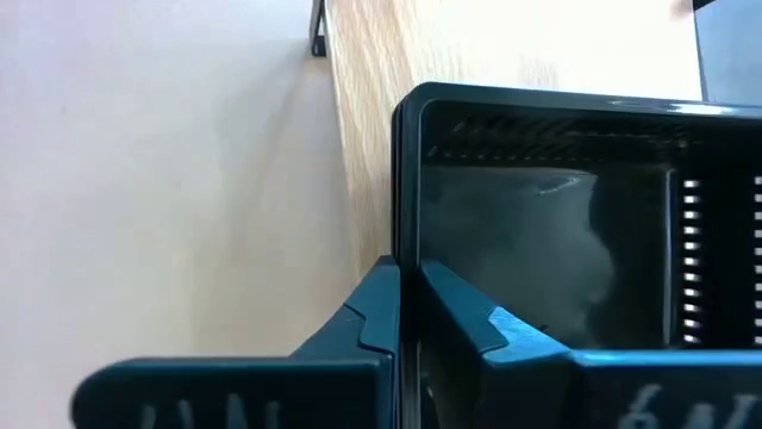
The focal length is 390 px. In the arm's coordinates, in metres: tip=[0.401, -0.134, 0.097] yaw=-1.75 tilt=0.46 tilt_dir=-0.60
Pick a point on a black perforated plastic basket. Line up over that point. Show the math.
Black perforated plastic basket: at (560, 227)
Where the gripper would land: (364, 261)
Offset right in the image ≈ 0.076 m
Offset up in the image ≈ 0.018 m
Image right, in the arm's axes = (cos(yaw), sin(yaw)) = (cos(-1.75), sin(-1.75)) = (-0.178, -0.984)
Image up, in the arm's axes = (-sin(yaw), cos(yaw)) = (0.984, -0.178)
Move = offset right × image right + offset up × image up = 0.076 × (-0.178, -0.984) + 0.018 × (0.984, -0.178) = (0.004, -0.078) m
Target = tip + move = (0.401, -0.134) + (0.004, -0.078) = (0.405, -0.212) m
Length of the move = √(0.004² + (-0.078)²) = 0.078 m
Already lined up (within 0.02 m)? 0.078 ≥ 0.02, so no
